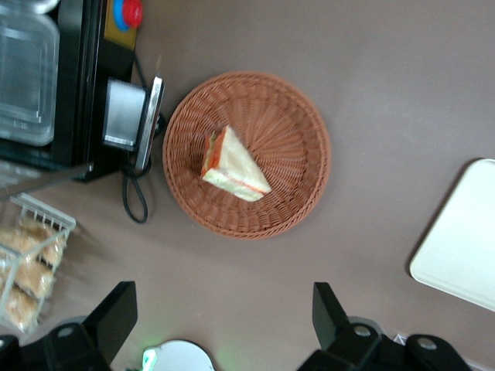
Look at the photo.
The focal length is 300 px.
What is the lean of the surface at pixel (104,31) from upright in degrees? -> Around 1°
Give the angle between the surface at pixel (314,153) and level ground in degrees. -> Around 61°
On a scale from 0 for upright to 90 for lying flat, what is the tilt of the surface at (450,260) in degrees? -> Around 90°
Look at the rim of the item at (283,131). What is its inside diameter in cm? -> Around 27 centimeters
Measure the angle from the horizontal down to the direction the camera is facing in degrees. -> Around 75°
